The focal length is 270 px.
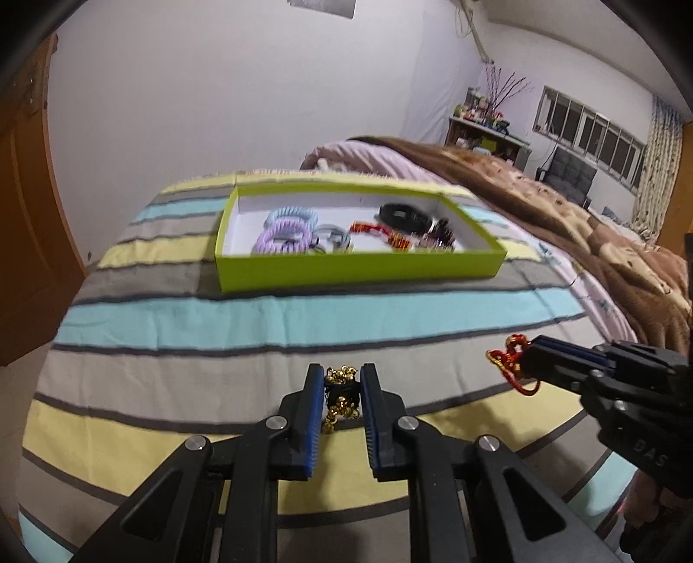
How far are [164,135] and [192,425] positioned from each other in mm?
1209

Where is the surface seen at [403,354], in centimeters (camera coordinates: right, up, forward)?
(4.1, -3.5, 17.7)

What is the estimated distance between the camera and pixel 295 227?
0.251m

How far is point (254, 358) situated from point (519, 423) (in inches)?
7.34

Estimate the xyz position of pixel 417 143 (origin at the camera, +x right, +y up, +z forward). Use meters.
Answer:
(0.240, 0.519, 0.735)

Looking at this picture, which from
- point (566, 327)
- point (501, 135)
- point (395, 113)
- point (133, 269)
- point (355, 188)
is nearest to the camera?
point (133, 269)

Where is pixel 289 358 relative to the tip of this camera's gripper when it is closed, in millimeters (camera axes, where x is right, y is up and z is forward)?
(-34, -1, 32)

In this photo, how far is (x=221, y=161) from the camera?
40.81 inches

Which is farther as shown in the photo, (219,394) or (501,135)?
(501,135)

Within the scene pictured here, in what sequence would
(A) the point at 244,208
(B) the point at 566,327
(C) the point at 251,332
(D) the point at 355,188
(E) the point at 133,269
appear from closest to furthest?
(C) the point at 251,332 < (E) the point at 133,269 < (B) the point at 566,327 < (A) the point at 244,208 < (D) the point at 355,188

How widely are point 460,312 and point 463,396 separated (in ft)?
0.269

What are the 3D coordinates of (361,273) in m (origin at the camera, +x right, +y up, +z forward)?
(0.014, 0.023, 0.214)

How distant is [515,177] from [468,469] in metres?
1.560

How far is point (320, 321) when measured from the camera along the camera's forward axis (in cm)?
18.9

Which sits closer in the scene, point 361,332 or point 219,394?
point 219,394

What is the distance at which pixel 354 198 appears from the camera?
1.058 feet

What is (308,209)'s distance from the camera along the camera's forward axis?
1.027 feet

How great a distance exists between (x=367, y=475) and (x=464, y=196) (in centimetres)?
48.8

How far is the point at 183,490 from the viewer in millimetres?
46

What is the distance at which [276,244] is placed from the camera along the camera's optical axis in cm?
23.3

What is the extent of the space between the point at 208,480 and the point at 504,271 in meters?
0.330

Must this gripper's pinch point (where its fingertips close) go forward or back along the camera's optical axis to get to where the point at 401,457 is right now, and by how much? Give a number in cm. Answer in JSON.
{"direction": "back", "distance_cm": 6.3}

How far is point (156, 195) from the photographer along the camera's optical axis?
905mm

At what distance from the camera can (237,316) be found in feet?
0.593

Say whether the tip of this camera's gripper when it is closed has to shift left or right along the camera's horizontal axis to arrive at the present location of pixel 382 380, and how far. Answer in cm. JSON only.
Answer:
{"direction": "right", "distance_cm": 2.4}

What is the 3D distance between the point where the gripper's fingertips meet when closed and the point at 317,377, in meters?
0.025

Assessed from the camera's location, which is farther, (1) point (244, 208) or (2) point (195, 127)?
(2) point (195, 127)
